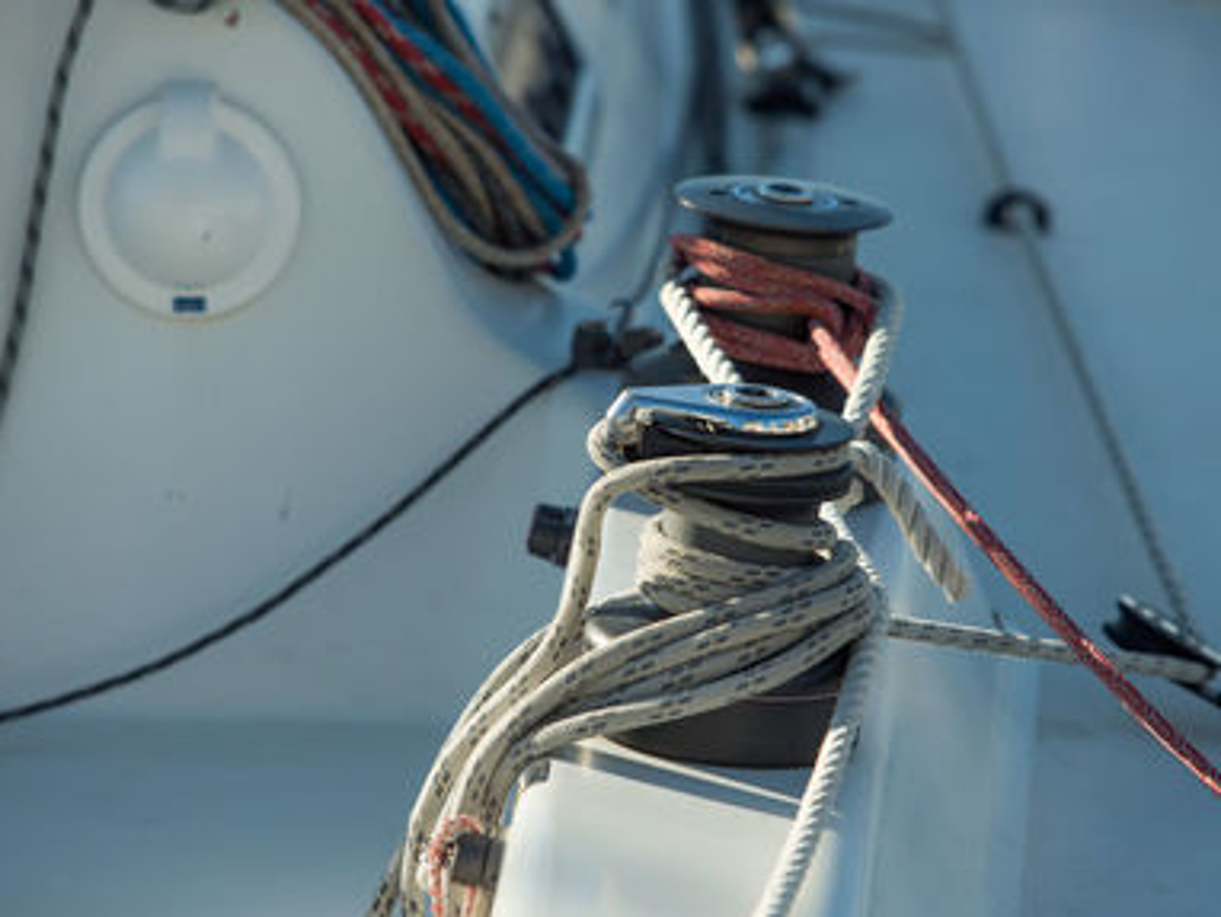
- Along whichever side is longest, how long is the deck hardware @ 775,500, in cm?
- About 19.0 centimeters
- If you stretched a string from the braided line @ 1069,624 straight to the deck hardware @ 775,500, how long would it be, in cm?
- About 22.8 centimeters
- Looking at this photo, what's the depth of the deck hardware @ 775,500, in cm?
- About 148.3 centimeters
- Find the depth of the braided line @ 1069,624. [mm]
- About 1629 millimeters
